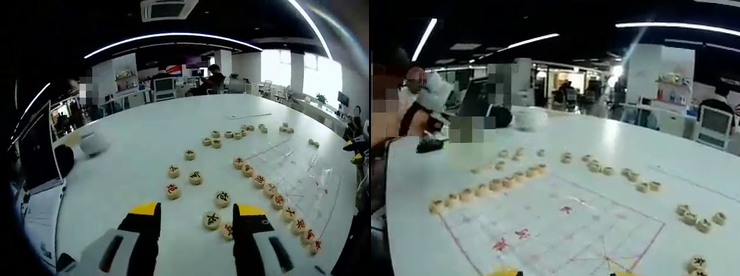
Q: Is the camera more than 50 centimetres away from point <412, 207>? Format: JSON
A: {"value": false}
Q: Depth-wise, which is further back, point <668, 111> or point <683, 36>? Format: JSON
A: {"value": "point <683, 36>"}
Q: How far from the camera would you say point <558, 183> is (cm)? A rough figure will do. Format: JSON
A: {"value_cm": 40}
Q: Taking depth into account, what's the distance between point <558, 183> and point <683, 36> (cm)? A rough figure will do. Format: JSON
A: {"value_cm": 522}
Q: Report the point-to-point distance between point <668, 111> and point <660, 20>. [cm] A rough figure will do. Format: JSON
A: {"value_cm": 197}
